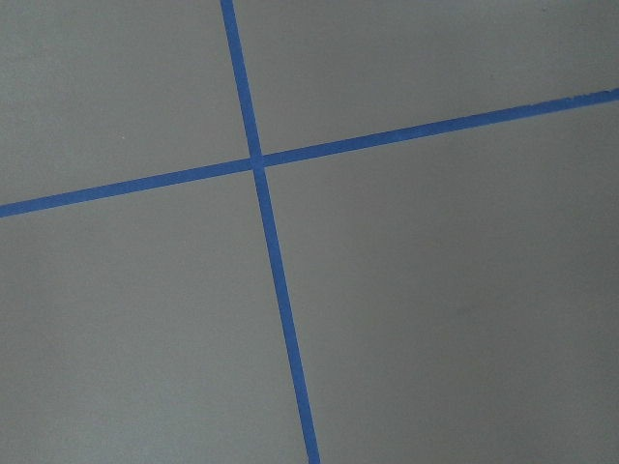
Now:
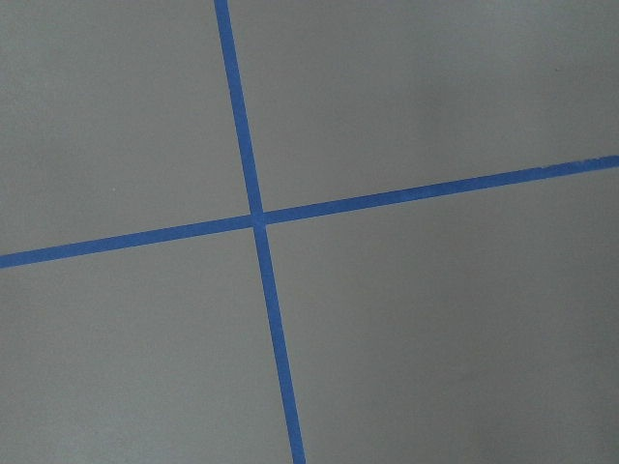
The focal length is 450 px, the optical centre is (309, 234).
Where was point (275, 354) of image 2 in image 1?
[276, 291]
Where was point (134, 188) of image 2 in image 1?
[142, 135]
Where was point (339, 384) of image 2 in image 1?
[339, 319]
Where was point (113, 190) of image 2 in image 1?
[122, 138]
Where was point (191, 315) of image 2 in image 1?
[197, 255]
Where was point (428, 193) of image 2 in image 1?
[420, 133]
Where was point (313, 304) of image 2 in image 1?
[312, 242]
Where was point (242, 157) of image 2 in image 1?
[241, 103]
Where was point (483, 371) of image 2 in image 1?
[479, 306]
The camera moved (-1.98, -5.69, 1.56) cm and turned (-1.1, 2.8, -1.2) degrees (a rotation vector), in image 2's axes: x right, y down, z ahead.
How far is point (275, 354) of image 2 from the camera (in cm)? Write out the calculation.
Match in image 1: (276, 291)
Lens distortion: small
Corrected for the turn = (276, 291) rotated by (1.1, -2.8, 1.2) degrees = (253, 282)
Parallax in y = 282 - 354 = -72 px
Pixels from centre = 282 - 234 = 48 px
Depth = (focal length · move down - pixels from centre · move ahead) / parallax = (450 · (-5.69) - 48 · 1.56) / (-72) = (-2560.5 - 74.88) / (-72) = -2635.38 / (-72) = 36.6 cm
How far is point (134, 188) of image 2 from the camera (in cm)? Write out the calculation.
Match in image 1: (142, 135)
Lens distortion: small
Corrected for the turn = (142, 135) rotated by (1.1, -2.8, 1.2) degrees = (118, 120)
Parallax in y = 120 - 188 = -68 px
Pixels from centre = 120 - 234 = -114 px
Depth = (focal length · move down - pixels from centre · move ahead) / parallax = (450 · (-5.69) - (-114) · 1.56) / (-68) = (-2560.5 - (-177.84)) / (-68) = -2382.66 / (-68) = 35.0 cm
